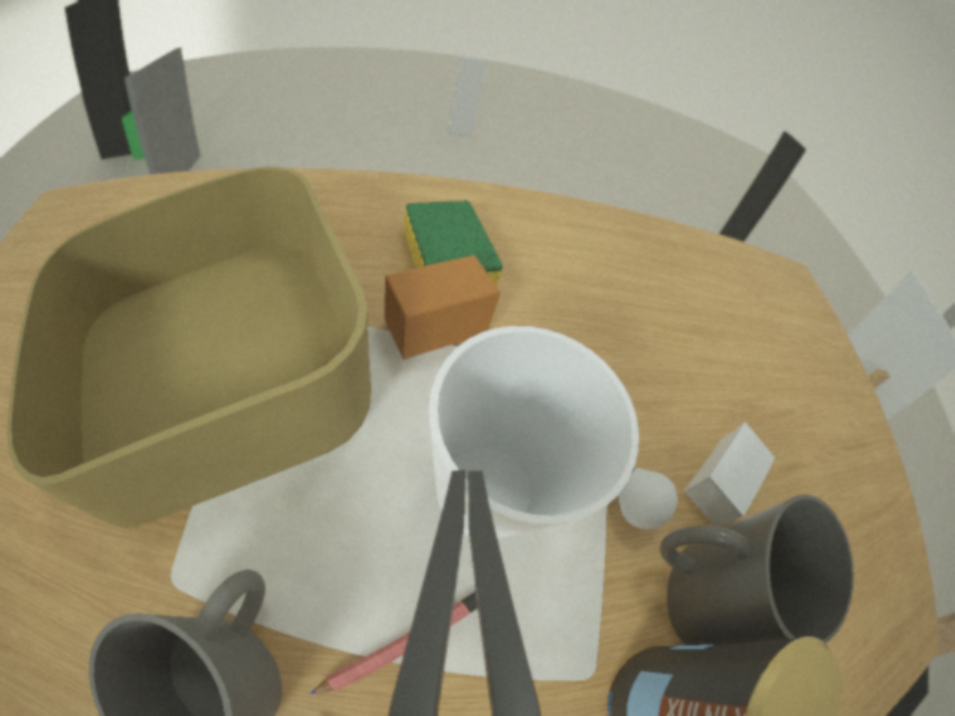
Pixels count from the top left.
How far is the can laterally from where the fingertips are? Answer in cm.
10.4 centimetres to the right
up or down in the picture so the gripper points at the bulb
down
how far is the bin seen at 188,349 off the gripper centerline, left or right? Answer in cm.
20.6 centimetres to the left
What up/down adjustment of the end effector, in its own frame, centers it on the mug seen at 739,582? Answer in cm.
8.2 centimetres down
Along the gripper's pointing direction, how far is the fingertip plane from the block seen at 439,305? Answer in cm.
14.4 centimetres
If I want the fingers aimed exactly at the pencil, how do I shift them without going forward? Answer in cm.
4.4 centimetres to the left; 11.6 centimetres down
